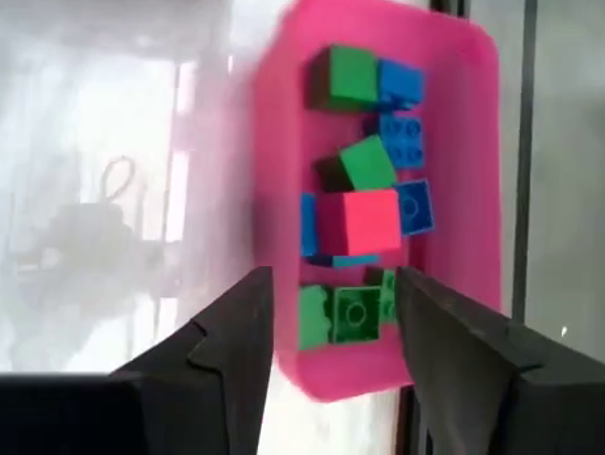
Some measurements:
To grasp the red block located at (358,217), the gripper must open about 3 cm.
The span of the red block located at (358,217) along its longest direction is 4 cm.
